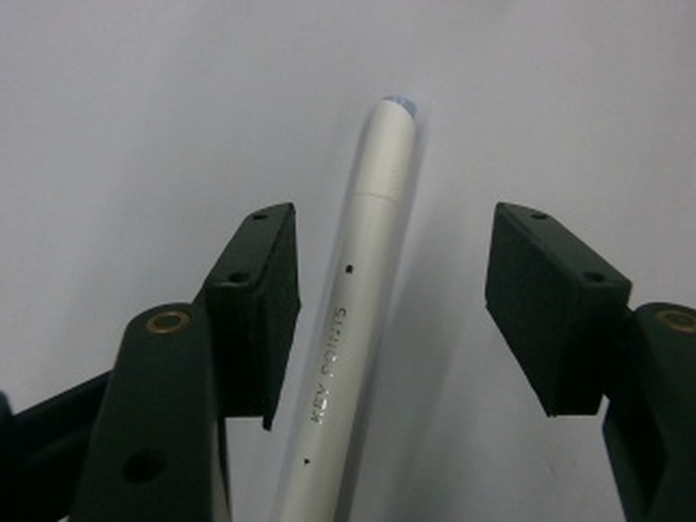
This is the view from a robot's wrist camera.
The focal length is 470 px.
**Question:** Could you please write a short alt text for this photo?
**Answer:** A white pen with a pale blue end lies on a plain light surface between black gripper jaws.

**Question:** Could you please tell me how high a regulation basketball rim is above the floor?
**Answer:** A regulation basketball rim is 10 feet, or about 3.05 metres, above the floor.

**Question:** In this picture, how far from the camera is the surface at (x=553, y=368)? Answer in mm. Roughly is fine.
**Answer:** The surface at (x=553, y=368) appears at a camera distance of 76 mm.

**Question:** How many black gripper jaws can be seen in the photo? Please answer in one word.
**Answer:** Two

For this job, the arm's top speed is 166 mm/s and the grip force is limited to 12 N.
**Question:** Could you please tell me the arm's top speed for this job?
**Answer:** The arm's top speed for this job is 166 mm/s.

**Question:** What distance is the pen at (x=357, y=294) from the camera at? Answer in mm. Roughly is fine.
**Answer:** The pen at (x=357, y=294) is at a depth of 122 mm.

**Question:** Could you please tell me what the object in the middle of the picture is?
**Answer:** It is a white pen or marker.

